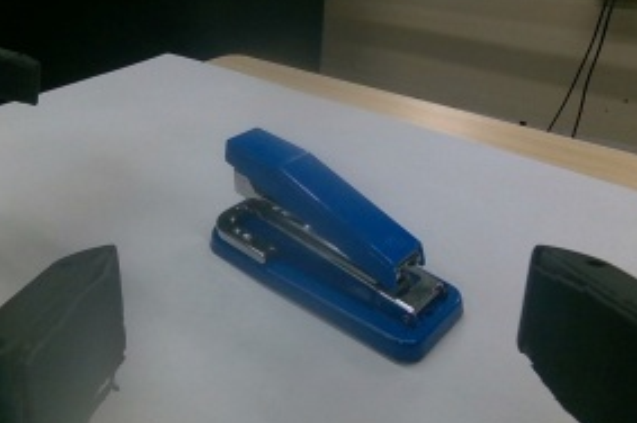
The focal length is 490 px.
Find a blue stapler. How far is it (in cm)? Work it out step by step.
Pixel: (304, 235)
Endpoints: (236, 186), (451, 323)
Span in pixels = sqrt((451 - 236)^2 + (323 - 186)^2) = 255 px
Actual span ≈ 13.0 cm
Depth = focal length * actual span / span in pixels = 490 * 13.0 / 255 = 25.0 cm
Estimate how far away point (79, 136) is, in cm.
41.2
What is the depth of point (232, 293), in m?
0.25
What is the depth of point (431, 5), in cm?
137.6
